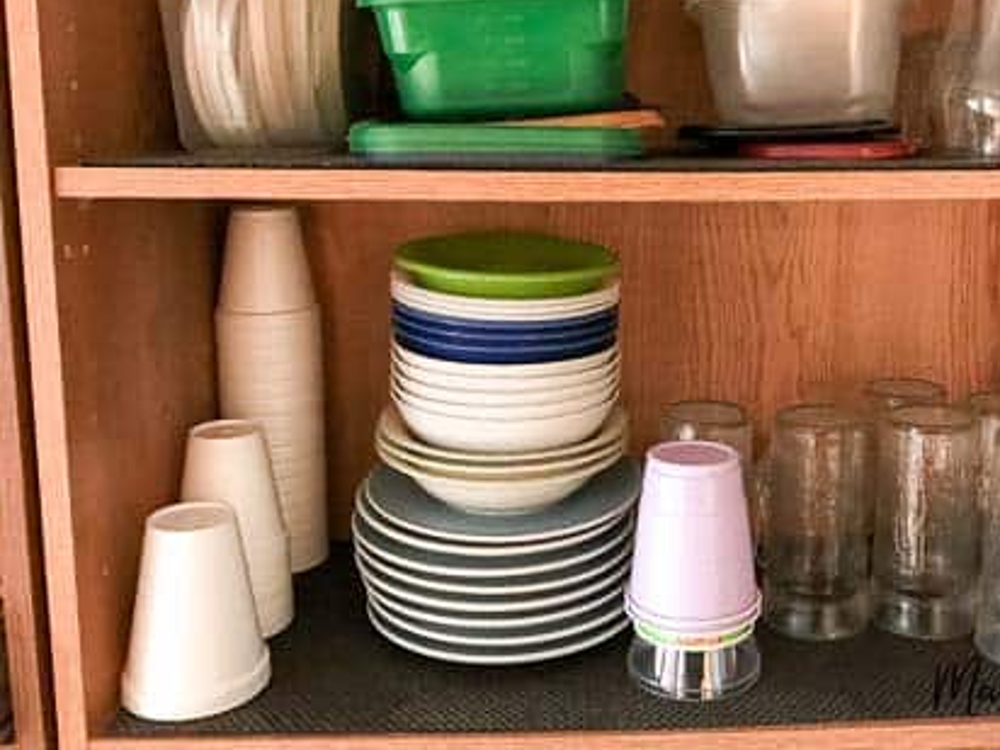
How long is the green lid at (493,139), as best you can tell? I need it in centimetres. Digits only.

17.0

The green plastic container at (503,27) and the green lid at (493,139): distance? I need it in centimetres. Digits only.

7.2

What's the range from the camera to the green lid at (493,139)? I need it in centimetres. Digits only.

112.0

